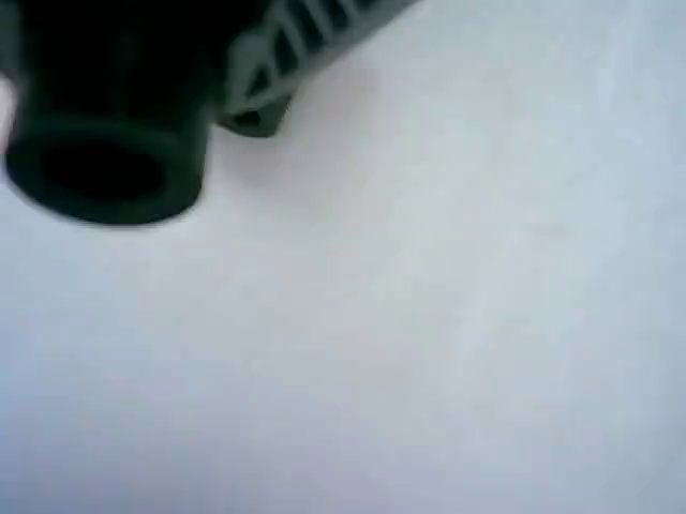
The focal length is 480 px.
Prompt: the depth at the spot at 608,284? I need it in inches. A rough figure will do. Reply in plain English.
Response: The spot at 608,284 appears at a camera distance of 9 inches.

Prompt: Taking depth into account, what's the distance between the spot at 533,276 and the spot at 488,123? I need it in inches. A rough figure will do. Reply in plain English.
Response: The Euclidean distance from the spot at 533,276 to the spot at 488,123 measures 3 inches.

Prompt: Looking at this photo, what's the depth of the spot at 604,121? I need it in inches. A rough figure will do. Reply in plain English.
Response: From where the picture was taken, the spot at 604,121 is about 8 inches away.

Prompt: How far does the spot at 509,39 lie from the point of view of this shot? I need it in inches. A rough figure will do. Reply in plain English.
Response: The camera sees the spot at 509,39 at a depth of 8 inches.

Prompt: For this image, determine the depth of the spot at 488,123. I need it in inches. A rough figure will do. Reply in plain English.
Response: Measured from the camera, the spot at 488,123 is 8 inches away.

